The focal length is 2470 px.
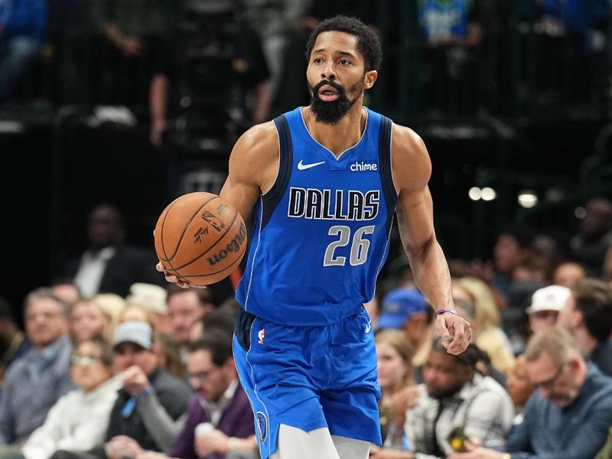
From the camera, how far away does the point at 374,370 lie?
10281 millimetres

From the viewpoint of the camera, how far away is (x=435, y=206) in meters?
26.7

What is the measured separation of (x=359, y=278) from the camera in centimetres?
1017

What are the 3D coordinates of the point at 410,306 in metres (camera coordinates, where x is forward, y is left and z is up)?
(16.95, -0.72, -0.53)

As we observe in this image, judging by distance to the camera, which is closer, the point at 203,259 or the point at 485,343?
the point at 203,259

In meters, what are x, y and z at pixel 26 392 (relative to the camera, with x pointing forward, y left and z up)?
(17.64, 2.00, -1.17)

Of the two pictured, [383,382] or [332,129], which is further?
[383,382]

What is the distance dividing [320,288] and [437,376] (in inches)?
137

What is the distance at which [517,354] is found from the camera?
16359 millimetres

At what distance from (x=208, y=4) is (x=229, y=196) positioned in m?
12.2

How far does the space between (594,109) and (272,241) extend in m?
14.0

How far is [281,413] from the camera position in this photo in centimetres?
973

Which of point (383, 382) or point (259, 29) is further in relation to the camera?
point (259, 29)

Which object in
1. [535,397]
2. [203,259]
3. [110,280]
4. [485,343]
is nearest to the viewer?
[203,259]

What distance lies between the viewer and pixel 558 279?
18.0 meters

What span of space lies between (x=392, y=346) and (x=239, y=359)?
14.6ft

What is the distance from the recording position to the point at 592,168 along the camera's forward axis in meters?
23.8

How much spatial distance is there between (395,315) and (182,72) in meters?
6.76

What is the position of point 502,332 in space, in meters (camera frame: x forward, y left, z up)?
(17.97, -1.44, -0.75)

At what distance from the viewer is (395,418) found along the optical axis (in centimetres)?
1407

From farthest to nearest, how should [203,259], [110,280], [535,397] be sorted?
[110,280] > [535,397] > [203,259]

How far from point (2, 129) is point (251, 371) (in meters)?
14.8

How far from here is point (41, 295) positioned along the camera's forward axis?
1884cm
